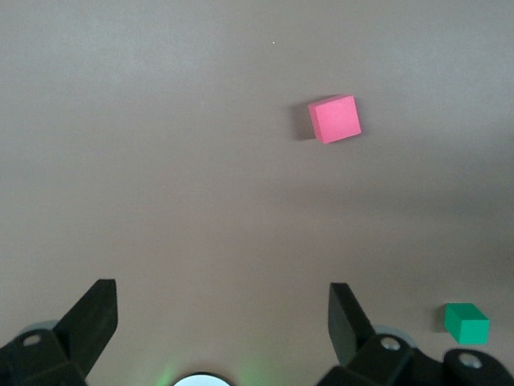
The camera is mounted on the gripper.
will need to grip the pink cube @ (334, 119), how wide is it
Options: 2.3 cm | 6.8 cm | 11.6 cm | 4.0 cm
6.8 cm

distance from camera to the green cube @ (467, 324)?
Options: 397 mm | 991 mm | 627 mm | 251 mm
627 mm

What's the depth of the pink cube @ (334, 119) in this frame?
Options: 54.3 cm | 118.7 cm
54.3 cm

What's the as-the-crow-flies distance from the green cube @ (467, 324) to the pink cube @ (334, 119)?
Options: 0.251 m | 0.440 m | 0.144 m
0.440 m

